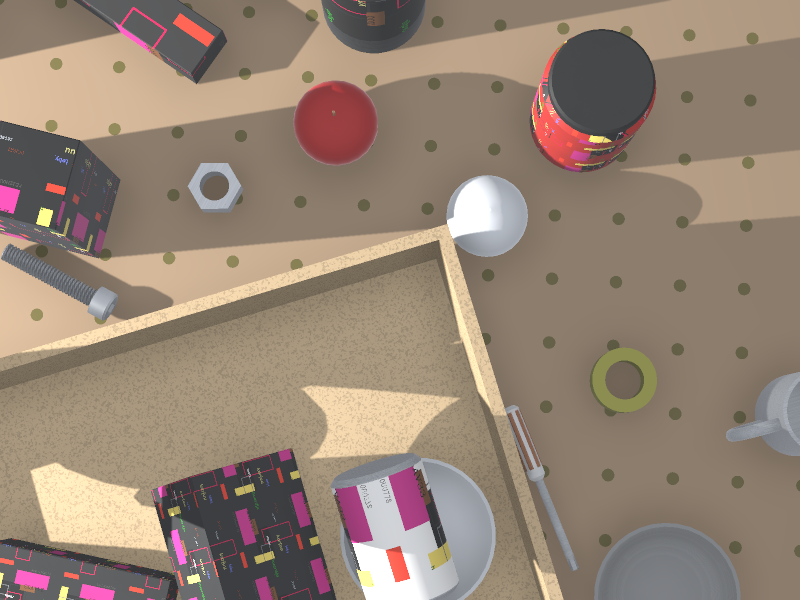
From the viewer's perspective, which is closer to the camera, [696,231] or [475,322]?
[475,322]

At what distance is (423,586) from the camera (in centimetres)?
122.5

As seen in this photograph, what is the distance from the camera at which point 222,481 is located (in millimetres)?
1235

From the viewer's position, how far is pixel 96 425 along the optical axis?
1332 mm

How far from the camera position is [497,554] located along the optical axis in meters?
1.321

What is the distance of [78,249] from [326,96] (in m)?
0.237

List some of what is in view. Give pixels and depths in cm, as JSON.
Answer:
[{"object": "mug", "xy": [775, 416], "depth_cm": 126.0}]

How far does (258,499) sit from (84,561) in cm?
14.8

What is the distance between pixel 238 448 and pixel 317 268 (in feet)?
0.633

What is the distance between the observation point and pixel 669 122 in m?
1.359

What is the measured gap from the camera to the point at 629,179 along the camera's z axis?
135.4 centimetres

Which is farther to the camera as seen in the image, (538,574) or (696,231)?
(696,231)

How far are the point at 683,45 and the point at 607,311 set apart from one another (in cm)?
23.7

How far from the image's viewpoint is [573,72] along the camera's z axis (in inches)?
47.58

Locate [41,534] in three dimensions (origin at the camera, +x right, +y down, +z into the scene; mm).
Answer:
(-295, 193, 1324)

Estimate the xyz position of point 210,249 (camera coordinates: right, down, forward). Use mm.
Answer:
(-159, -42, 1350)

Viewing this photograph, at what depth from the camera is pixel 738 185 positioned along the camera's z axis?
135.3 centimetres
